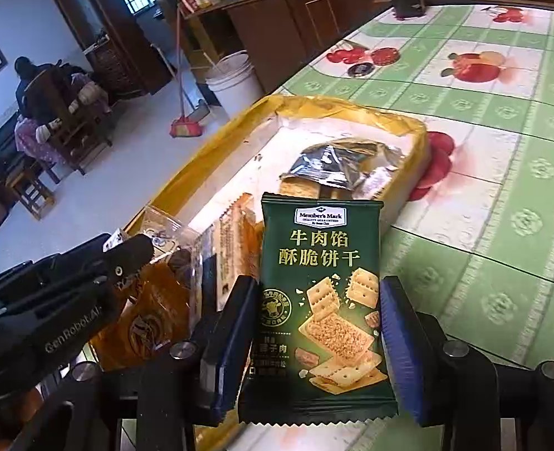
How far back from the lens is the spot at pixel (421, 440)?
Roughly 14.4cm from the viewpoint.
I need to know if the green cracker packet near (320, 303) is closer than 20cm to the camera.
yep
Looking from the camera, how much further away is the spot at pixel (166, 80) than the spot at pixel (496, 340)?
The spot at pixel (166, 80) is 336.3cm farther back.
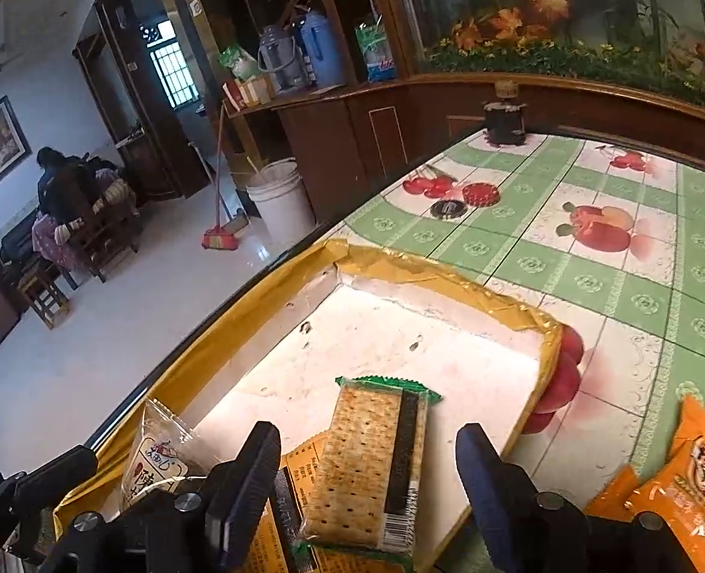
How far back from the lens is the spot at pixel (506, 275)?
Roughly 26.9cm from the viewpoint.
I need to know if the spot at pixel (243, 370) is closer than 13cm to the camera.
nope
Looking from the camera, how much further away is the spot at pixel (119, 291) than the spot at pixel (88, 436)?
The spot at pixel (119, 291) is 99.1cm farther back.
